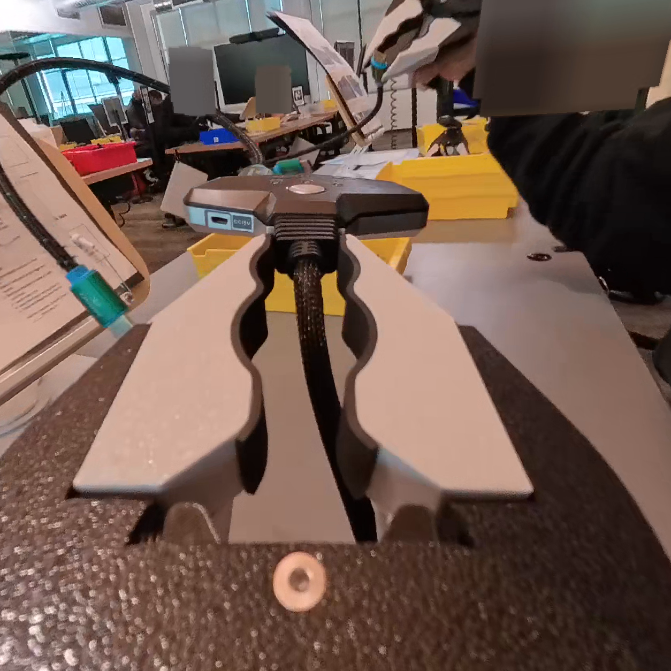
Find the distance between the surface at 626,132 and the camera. The surface at 626,132 sits about 18.1 inches away.
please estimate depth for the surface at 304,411 Close to 17.6 inches.
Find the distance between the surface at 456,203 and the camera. About 36.0 inches from the camera.
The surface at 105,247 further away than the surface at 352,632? yes
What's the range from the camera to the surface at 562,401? Around 16.9 inches.
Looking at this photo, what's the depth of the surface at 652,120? Estimated at 17.4 inches.
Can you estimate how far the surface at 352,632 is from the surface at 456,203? Straight line: 37.6 inches.
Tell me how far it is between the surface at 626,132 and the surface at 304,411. Around 17.7 inches, point to point.
